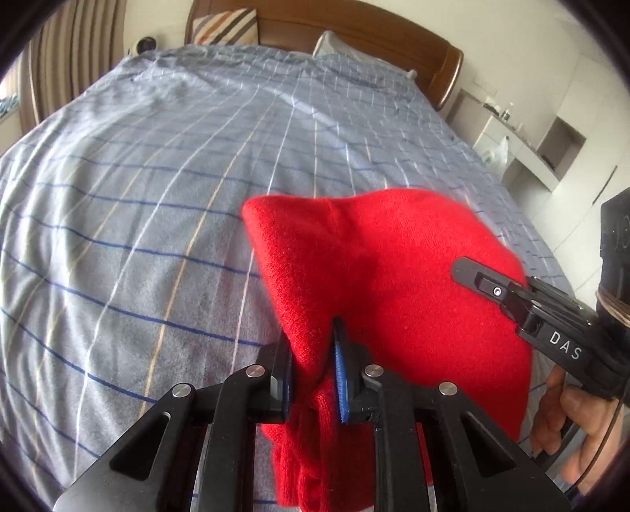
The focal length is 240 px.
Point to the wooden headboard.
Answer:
(354, 35)

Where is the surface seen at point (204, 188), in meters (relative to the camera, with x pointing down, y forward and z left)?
(-0.069, 0.209, 0.102)

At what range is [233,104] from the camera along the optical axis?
1.251ft

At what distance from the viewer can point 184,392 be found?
0.062 m

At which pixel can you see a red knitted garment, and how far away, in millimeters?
(377, 284), 154 millimeters

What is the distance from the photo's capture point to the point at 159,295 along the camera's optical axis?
13.9 cm

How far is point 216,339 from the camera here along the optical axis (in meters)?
0.137

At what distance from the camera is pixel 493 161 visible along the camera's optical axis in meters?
1.172

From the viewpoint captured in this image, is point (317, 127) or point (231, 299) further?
point (317, 127)

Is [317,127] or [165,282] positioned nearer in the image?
[165,282]

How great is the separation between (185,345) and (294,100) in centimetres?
52.9

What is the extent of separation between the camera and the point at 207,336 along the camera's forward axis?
136 mm

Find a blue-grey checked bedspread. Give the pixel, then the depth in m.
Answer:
(149, 205), 0.180 m

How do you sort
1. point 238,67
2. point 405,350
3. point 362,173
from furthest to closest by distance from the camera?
point 238,67
point 362,173
point 405,350

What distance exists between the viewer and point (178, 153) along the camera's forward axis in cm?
23.5

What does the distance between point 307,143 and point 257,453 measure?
363 mm

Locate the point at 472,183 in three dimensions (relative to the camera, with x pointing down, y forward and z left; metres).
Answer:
(-0.186, 0.465, -0.381)

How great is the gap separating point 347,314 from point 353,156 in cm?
28.0

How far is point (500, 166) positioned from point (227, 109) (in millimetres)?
1682

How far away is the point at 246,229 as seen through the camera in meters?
0.194
